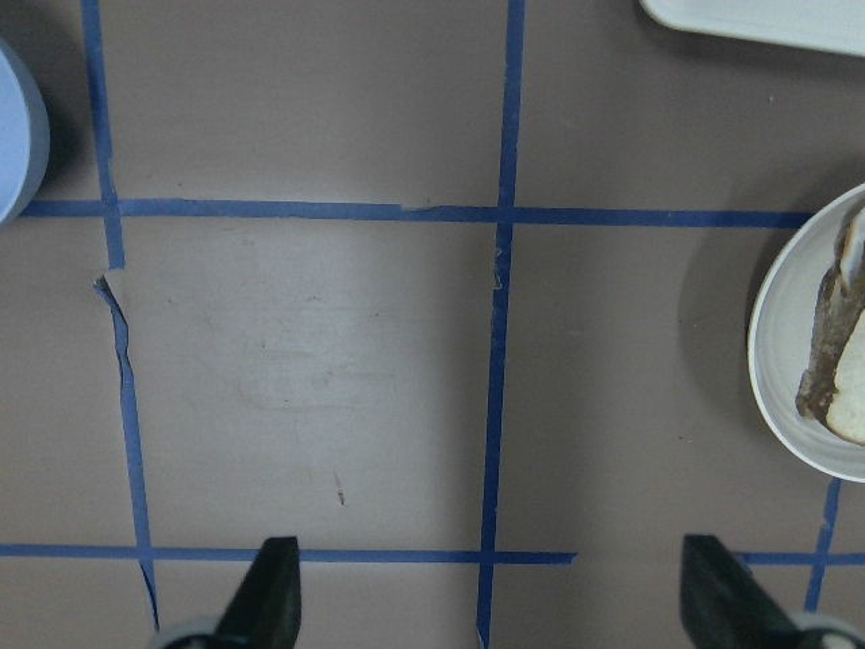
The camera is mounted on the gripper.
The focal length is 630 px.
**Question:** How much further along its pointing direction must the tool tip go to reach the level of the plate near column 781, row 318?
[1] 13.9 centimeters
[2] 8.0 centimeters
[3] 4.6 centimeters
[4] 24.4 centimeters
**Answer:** 4

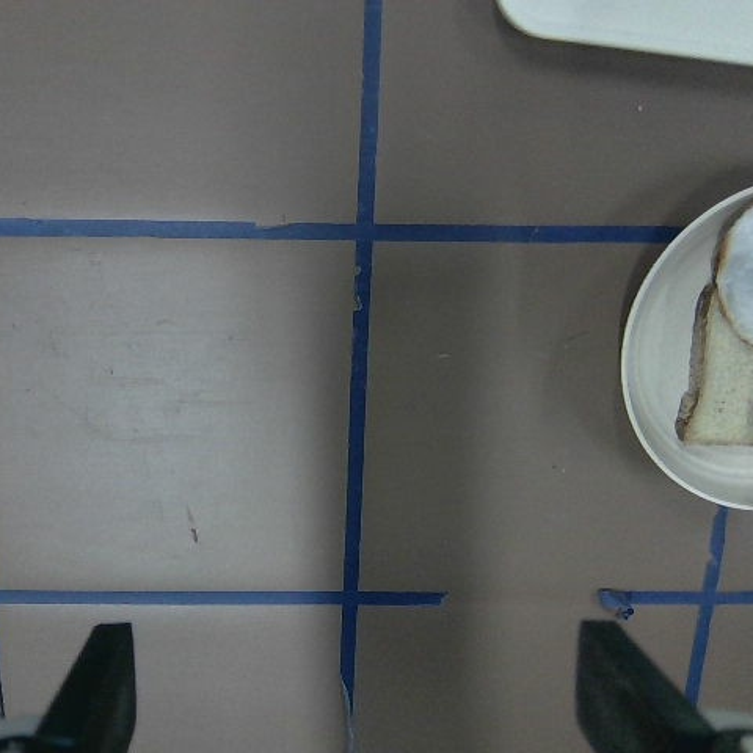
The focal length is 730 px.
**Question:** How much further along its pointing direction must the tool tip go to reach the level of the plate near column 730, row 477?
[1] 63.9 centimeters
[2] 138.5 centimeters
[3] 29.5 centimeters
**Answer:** 3

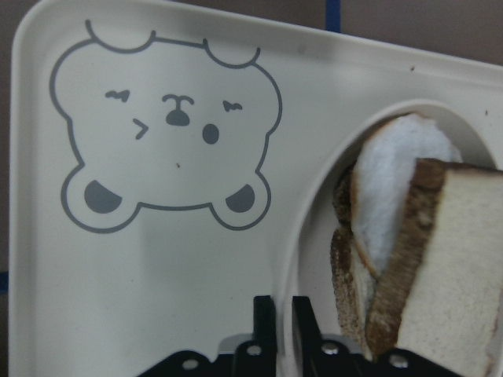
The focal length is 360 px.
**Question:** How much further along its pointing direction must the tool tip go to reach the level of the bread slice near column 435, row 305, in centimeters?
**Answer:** 1.4 centimeters.

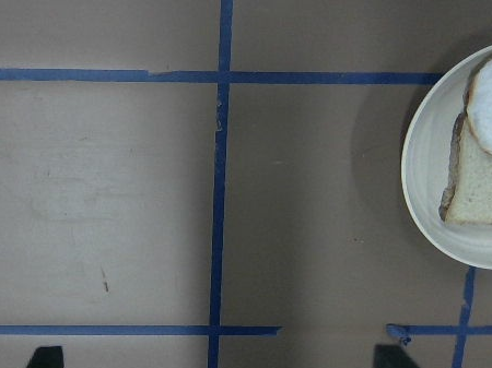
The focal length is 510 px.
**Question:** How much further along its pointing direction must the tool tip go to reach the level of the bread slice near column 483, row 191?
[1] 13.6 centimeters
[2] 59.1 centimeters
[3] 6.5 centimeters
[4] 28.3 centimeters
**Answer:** 4

